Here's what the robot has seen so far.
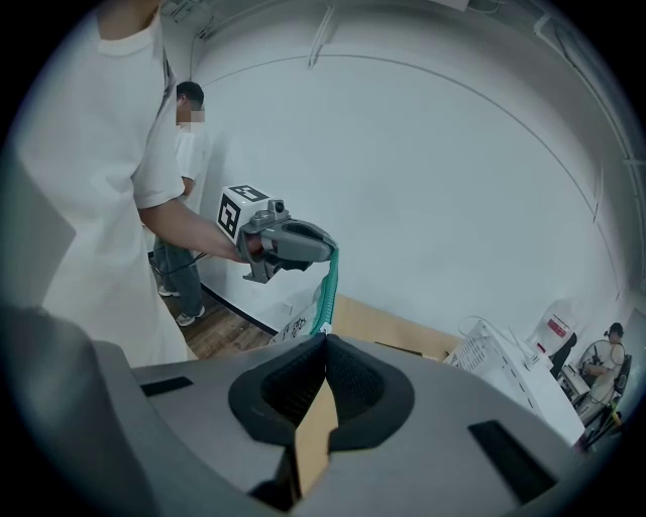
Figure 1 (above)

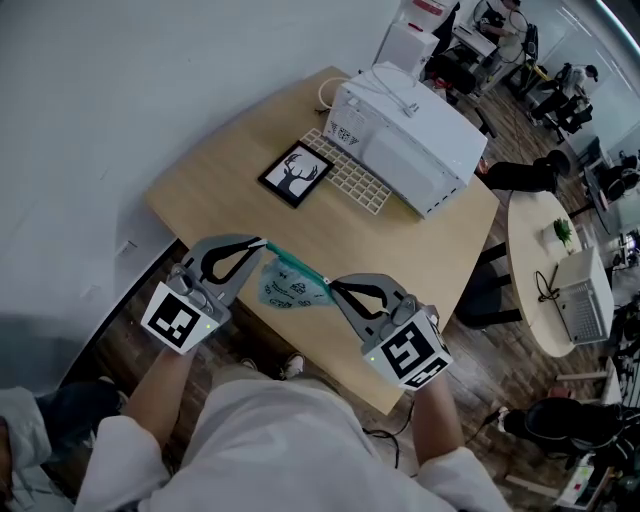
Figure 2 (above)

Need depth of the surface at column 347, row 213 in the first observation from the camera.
787 millimetres
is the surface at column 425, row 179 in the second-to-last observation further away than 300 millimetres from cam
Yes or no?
yes
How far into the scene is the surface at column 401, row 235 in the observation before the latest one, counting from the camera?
740 millimetres
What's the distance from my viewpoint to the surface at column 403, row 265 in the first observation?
776 millimetres
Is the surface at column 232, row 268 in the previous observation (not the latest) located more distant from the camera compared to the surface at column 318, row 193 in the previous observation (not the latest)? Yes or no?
yes
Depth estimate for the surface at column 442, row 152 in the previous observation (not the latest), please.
564 millimetres
